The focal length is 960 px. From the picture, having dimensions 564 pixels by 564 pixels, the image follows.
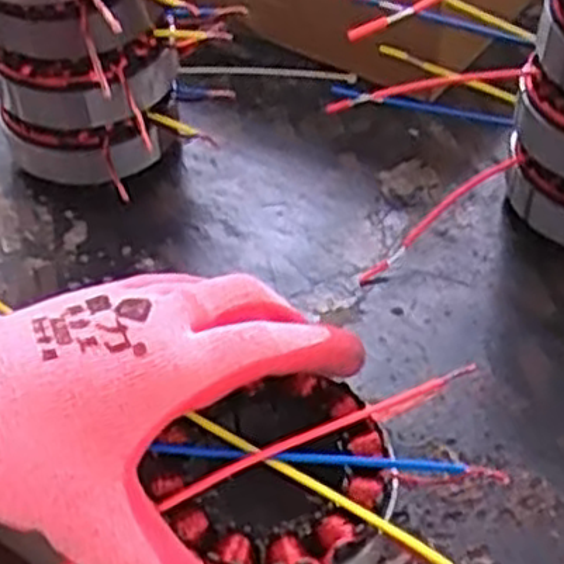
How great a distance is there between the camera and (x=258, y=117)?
51.9cm

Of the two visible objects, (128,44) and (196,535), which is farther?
(128,44)

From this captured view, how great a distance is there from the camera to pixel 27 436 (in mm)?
286

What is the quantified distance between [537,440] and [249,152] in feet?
0.698

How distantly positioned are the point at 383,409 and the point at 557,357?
0.102 meters

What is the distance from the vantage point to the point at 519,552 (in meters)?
0.344

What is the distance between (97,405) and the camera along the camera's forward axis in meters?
0.293

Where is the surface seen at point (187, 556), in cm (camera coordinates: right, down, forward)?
(-3.0, 8.7, 30.5)

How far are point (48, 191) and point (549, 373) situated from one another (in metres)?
0.251

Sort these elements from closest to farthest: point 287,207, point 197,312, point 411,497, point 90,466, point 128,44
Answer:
point 90,466
point 197,312
point 411,497
point 128,44
point 287,207

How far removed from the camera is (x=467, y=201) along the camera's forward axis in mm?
460

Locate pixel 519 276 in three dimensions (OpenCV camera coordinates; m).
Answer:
(0.108, -0.003, 0.434)

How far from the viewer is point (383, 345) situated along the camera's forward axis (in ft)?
1.344

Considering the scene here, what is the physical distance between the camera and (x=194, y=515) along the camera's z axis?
0.316m

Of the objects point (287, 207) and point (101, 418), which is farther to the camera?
point (287, 207)

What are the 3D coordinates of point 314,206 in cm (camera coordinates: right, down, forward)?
(1.6, -3.7, 46.7)

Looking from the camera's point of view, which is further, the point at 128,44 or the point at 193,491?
the point at 128,44

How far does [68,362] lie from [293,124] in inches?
9.95

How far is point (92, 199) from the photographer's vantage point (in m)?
0.466

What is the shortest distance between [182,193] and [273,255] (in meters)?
0.064

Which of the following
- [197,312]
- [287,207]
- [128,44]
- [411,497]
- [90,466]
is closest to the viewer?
[90,466]

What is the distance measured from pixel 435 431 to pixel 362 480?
0.064 metres

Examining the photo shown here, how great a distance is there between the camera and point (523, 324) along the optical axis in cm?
41.5
